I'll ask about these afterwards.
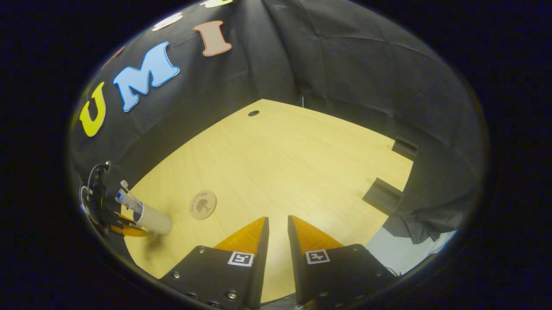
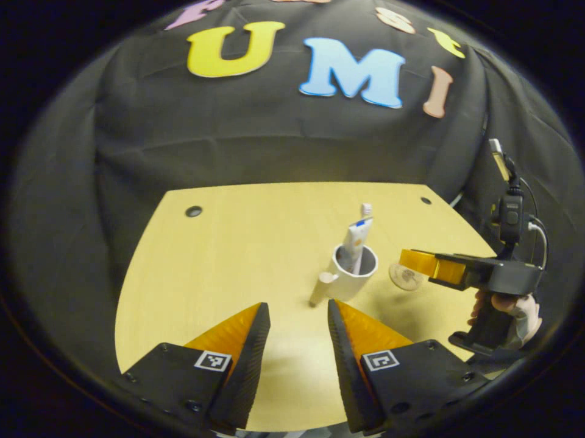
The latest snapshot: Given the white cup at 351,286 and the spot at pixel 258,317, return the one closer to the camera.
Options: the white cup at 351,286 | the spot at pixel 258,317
the spot at pixel 258,317
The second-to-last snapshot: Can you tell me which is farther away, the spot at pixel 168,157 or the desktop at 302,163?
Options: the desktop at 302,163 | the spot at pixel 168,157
the spot at pixel 168,157
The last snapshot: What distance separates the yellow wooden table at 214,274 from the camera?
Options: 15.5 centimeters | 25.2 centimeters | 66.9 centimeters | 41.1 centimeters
41.1 centimeters
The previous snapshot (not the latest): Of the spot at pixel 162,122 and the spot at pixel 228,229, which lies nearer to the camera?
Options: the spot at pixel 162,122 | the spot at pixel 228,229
the spot at pixel 228,229
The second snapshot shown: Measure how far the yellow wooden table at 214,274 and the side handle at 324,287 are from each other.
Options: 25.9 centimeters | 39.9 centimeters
25.9 centimeters
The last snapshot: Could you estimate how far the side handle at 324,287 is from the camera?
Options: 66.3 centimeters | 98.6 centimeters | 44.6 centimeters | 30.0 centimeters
30.0 centimeters
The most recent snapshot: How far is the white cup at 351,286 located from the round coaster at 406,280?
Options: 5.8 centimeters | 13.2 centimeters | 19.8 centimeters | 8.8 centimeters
19.8 centimeters
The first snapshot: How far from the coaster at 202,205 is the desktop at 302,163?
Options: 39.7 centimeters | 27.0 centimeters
27.0 centimeters
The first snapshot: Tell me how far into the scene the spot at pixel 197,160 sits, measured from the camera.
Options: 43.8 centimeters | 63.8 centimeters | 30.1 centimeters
43.8 centimeters
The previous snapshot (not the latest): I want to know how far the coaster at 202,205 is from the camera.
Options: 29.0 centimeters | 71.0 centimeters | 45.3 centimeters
29.0 centimeters
